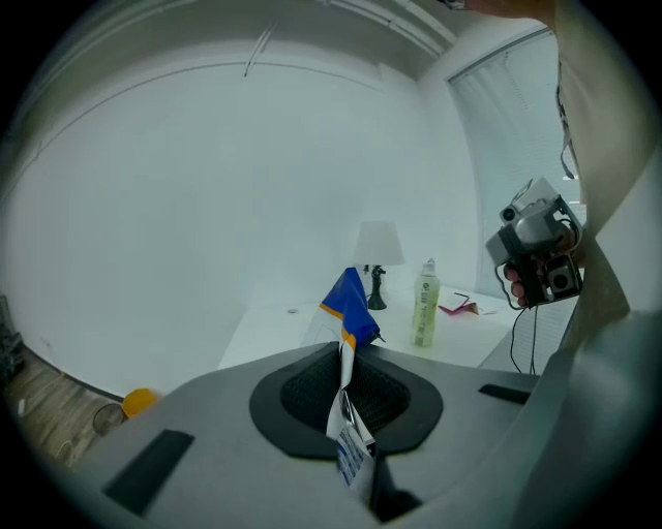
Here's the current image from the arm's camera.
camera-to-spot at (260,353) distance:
328 millimetres
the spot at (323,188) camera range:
662 millimetres
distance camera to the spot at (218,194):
515 millimetres
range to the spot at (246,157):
532 millimetres
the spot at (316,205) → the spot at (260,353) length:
590 millimetres
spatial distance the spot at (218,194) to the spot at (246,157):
196 millimetres
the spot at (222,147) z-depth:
487 millimetres
